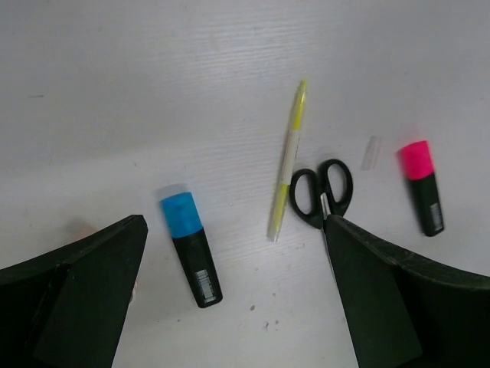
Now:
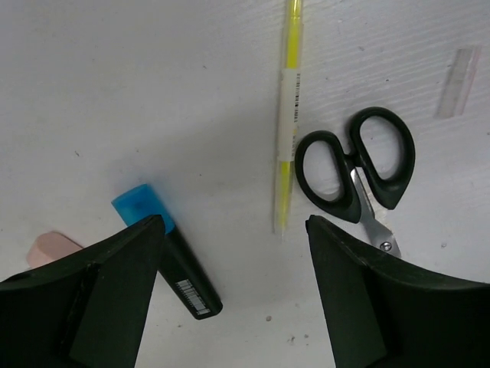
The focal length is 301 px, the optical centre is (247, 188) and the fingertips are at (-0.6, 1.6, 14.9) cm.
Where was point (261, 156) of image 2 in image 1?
[269, 180]
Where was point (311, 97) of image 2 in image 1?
[302, 148]
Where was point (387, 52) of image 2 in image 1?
[340, 131]
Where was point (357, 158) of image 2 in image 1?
[325, 187]
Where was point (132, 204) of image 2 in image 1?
[174, 206]
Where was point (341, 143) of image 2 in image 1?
[315, 178]
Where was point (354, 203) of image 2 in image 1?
[320, 216]
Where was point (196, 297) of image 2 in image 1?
[208, 285]
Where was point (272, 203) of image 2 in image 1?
[271, 213]
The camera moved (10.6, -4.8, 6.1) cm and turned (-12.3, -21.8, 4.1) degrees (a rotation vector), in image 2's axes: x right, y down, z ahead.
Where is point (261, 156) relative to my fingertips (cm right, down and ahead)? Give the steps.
Same point in image 1: (269, 180)
Lens distortion: small
Without the rotation = (269, 180) rotated by (12.3, 21.8, -4.1) degrees = (394, 102)
Disparity in x = 394 - 261 = 133 px
Pixels from centre = 394 - 247 = 147 px
Depth = (focal length * move right - pixels from centre * move ahead) / disparity = (301 * 10.6 - 147 * 6.1) / 133 = (3190.6 - 896.7) / 133 = 2293.9 / 133 = 17.2 cm
Right of the camera = (x - centre x) * depth / focal length = (261 - 247) * 17.2 / 301 = 0.8 cm
Down from the camera = (y - centre y) * depth / focal length = (156 - 188) * 17.2 / 301 = -1.8 cm
Offset = (right, down, depth) - fingertips = (0.8, -1.8, 17.2) - (-0.6, 1.6, 14.9) = (1.4, -3.4, 2.3) cm
If I closed now, would that point be between the fingertips? no
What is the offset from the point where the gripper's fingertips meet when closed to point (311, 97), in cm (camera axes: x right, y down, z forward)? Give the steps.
Same point in image 1: (302, 148)
Lens distortion: small
Without the rotation = (302, 148) rotated by (12.3, 21.8, -4.1) degrees = (438, 56)
Disparity in x = 438 - 311 = 127 px
Pixels from centre = 438 - 247 = 191 px
Depth = (focal length * move right - pixels from centre * move ahead) / disparity = (301 * 10.6 - 191 * 6.1) / 127 = (3190.6 - 1165.1) / 127 = 2025.5 / 127 = 15.9 cm
Right of the camera = (x - centre x) * depth / focal length = (311 - 247) * 15.9 / 301 = 3.4 cm
Down from the camera = (y - centre y) * depth / focal length = (97 - 188) * 15.9 / 301 = -4.8 cm
Offset = (right, down, depth) - fingertips = (3.4, -4.8, 15.9) - (-0.6, 1.6, 14.9) = (4.0, -6.4, 1.0) cm
If I closed now, would that point be between the fingertips? no
